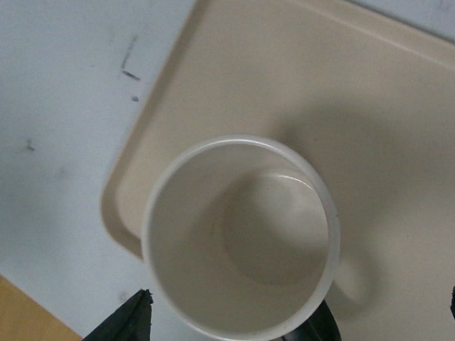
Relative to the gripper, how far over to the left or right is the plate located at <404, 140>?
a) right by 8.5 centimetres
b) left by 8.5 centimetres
a
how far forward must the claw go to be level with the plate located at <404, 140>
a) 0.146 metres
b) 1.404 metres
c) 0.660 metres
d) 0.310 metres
a
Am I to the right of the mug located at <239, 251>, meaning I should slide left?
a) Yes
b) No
a
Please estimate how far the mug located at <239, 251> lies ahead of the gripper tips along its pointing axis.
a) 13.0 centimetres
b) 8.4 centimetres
a
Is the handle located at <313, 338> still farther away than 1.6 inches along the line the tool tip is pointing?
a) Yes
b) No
a
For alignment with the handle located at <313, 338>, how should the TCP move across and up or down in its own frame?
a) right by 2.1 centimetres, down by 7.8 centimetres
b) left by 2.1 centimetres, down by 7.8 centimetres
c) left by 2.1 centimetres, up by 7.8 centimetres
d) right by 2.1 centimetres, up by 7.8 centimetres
a
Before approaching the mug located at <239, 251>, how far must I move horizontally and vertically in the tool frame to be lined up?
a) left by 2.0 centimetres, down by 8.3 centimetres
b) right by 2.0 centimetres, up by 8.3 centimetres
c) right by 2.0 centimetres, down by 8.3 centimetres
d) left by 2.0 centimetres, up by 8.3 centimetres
a
